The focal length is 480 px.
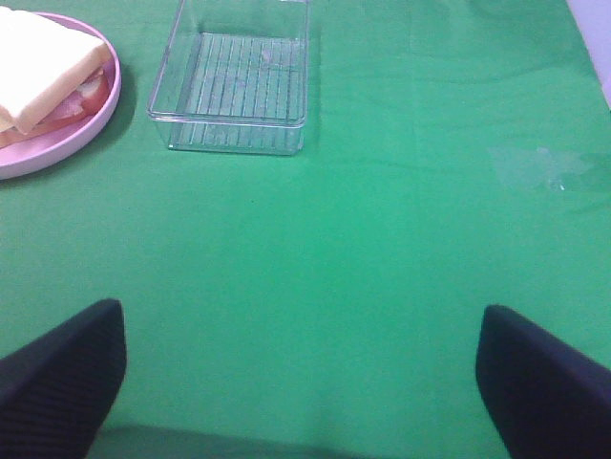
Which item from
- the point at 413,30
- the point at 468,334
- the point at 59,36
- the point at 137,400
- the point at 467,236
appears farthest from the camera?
the point at 413,30

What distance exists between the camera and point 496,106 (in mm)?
488

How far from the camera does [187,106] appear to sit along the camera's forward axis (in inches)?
18.33

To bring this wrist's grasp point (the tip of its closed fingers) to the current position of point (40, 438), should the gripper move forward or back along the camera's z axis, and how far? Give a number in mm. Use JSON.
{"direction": "back", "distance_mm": 38}

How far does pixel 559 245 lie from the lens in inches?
15.64

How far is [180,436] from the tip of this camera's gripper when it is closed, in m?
0.227

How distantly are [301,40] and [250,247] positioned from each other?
26.8 cm

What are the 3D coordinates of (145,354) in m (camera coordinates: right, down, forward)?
(-0.110, 0.097, 0.331)

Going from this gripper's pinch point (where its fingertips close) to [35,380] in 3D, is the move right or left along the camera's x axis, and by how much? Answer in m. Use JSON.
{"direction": "left", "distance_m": 0.045}

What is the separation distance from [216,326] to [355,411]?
0.369 ft

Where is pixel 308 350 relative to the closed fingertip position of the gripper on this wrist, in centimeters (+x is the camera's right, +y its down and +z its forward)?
(0.2, 6.6, 21.7)

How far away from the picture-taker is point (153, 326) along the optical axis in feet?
1.121

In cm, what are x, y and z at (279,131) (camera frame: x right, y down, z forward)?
(-2.3, -7.0, 40.9)

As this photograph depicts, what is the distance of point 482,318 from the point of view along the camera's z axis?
0.356 metres

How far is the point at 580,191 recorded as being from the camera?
431 millimetres

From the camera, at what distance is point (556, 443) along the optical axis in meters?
0.091

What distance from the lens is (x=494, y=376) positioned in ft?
0.373

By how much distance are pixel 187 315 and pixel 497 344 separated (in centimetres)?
27.3

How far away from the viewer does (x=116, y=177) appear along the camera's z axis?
41.3 cm

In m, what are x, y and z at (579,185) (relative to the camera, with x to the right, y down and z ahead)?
(0.247, -0.024, 0.434)

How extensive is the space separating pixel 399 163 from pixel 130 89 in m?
0.273

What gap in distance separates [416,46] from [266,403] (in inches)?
16.16

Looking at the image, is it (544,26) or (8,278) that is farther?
(544,26)

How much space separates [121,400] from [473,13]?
55.0 cm

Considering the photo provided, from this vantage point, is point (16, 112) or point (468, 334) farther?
point (16, 112)

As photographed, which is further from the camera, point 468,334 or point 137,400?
point 468,334

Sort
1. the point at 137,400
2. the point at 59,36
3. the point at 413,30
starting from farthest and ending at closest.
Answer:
the point at 413,30, the point at 59,36, the point at 137,400
